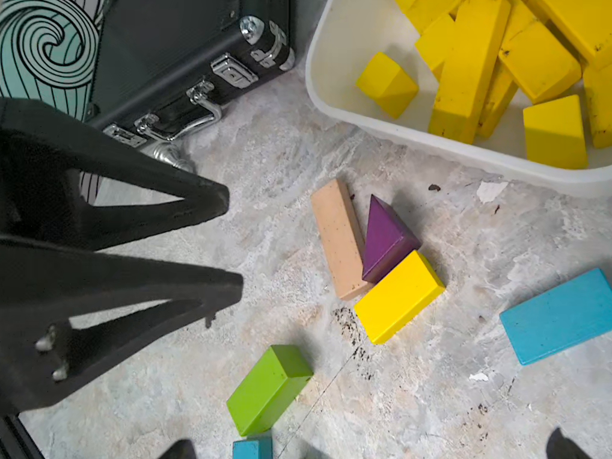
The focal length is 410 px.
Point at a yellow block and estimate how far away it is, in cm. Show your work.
Pixel: (409, 286)
Edges: (364, 328), (431, 268)
Span in pixels = √((431 − 364)² + (328 − 268)²) = 90 px
True span ≈ 6.1 cm
Distance from the camera = focal length × true span ÷ span in pixels = 410 × 6.1 ÷ 90 = 27.8 cm
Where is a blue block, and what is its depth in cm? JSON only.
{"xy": [574, 311], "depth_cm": 21.9}
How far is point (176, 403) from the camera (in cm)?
39.0
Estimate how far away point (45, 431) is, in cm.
50.4
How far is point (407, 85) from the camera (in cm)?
31.0
